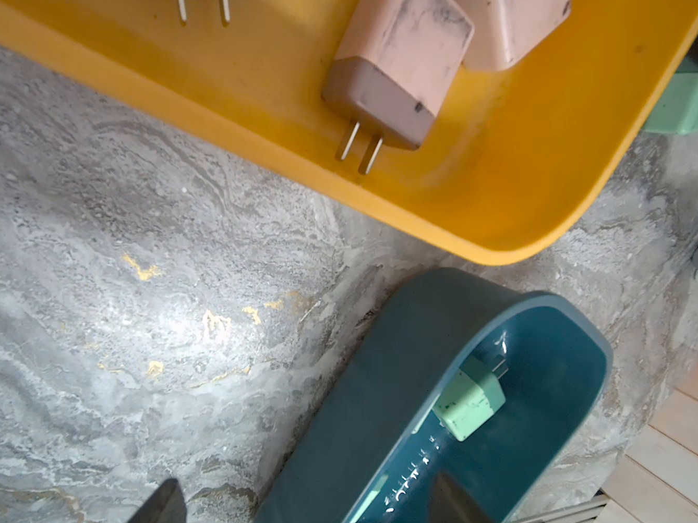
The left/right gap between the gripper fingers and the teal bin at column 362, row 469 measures 1.0 inches to the right.
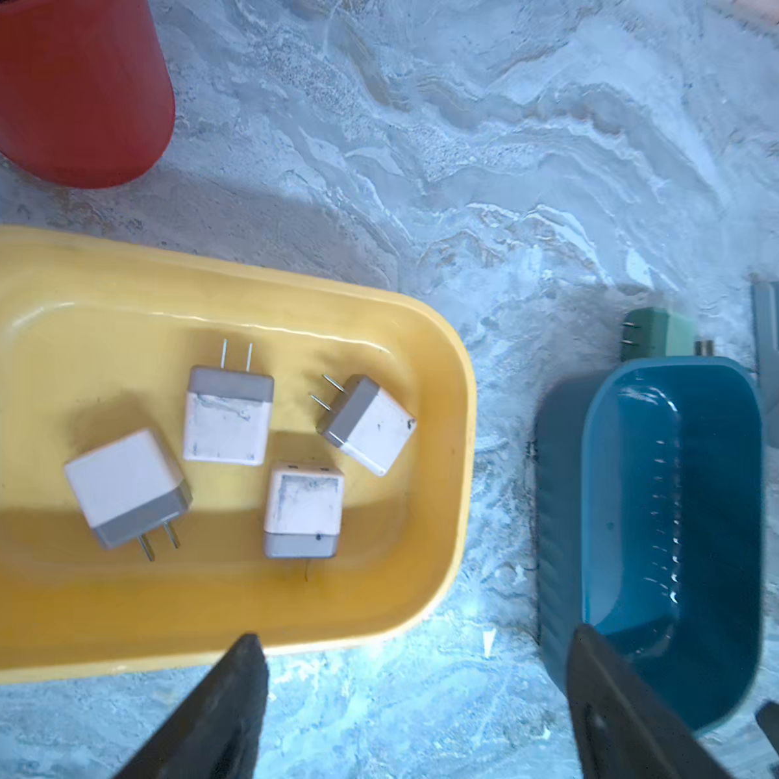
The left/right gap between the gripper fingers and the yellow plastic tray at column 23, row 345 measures 7.6 inches to the left.
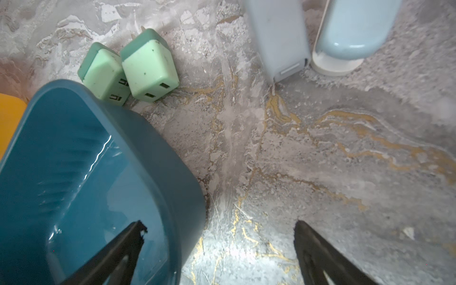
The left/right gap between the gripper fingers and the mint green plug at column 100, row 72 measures 4.6 inches to the left.
